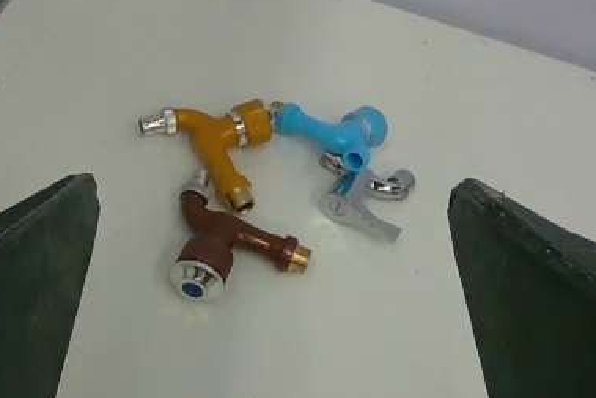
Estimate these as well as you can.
- Counting pixel rows from the top of the image, which of the light blue faucet near <360, 131> or the dark red-brown faucet near <200, 272> has the higher row index?
A) the dark red-brown faucet
B) the light blue faucet
- A) the dark red-brown faucet
- In pixel coordinates where y counts downward from the top row, which of the dark red-brown faucet near <200, 272> or the light blue faucet near <360, 131> has the smaller y value?
A) the light blue faucet
B) the dark red-brown faucet
- A) the light blue faucet
- Suppose the orange faucet near <246, 126> stays put and the light blue faucet near <360, 131> gets nudged toward it. Seen from the camera, does the light blue faucet near <360, 131> slide left or right?
A) left
B) right
- A) left
- If you cropped inward from the left edge of this photo, which would be cut off first, the light blue faucet near <360, 131> or the dark red-brown faucet near <200, 272>?
A) the dark red-brown faucet
B) the light blue faucet
- A) the dark red-brown faucet
